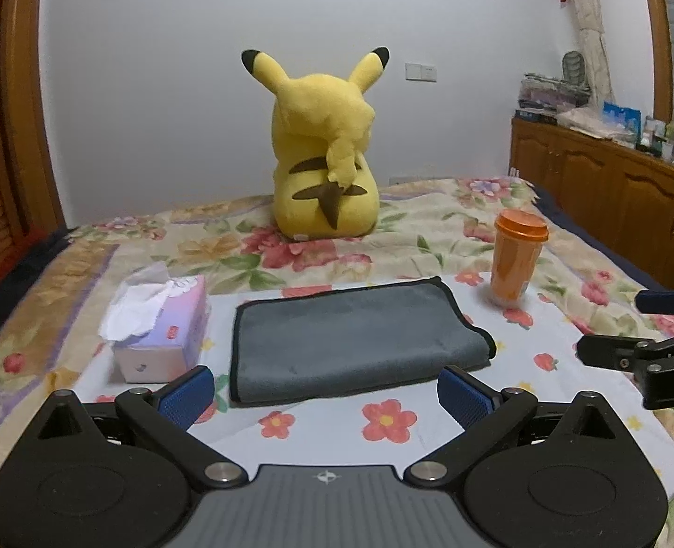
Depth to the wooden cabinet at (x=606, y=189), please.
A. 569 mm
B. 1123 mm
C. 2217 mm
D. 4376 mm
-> B
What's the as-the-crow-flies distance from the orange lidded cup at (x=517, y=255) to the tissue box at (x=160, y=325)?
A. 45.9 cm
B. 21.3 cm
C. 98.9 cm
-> A
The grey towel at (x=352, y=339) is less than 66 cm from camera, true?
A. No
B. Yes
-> B
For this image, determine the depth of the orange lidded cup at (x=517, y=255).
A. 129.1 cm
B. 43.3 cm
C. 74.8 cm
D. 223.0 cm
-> B
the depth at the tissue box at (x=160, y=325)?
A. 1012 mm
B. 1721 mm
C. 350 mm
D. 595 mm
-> C
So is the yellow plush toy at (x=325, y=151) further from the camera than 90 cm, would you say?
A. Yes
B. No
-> B
